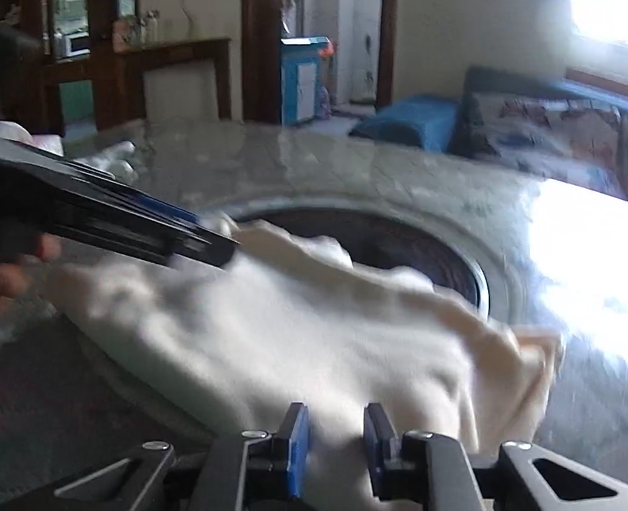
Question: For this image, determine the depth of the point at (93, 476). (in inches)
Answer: The depth is 2.7 inches.

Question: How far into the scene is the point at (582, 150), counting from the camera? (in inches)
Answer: Close to 57.6 inches.

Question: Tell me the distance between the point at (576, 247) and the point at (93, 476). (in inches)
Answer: Around 16.2 inches, point to point.

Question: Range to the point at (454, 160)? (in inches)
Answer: It's about 22.3 inches away.

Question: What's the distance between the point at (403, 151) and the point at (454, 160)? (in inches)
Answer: roughly 2.7 inches

